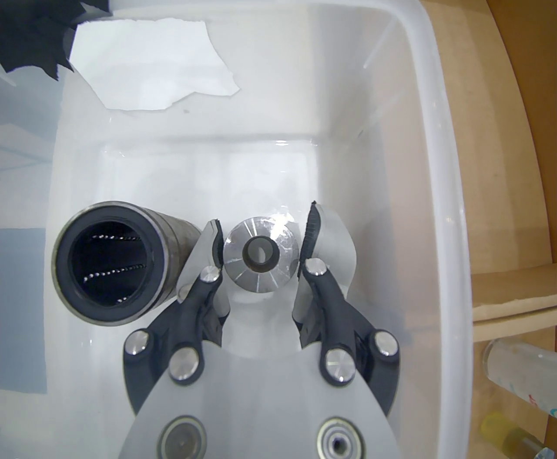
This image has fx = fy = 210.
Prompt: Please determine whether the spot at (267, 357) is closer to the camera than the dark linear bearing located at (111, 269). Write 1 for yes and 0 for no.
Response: 0

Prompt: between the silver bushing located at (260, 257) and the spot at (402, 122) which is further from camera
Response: Farther: the silver bushing located at (260, 257)

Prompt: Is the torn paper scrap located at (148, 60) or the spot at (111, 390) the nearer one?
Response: The nearer one is the torn paper scrap located at (148, 60).

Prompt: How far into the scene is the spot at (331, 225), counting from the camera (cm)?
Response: 10.3 cm from the camera.

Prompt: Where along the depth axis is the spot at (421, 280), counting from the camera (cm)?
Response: It's 6.8 cm away.

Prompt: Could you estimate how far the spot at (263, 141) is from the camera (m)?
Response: That's 0.161 m.

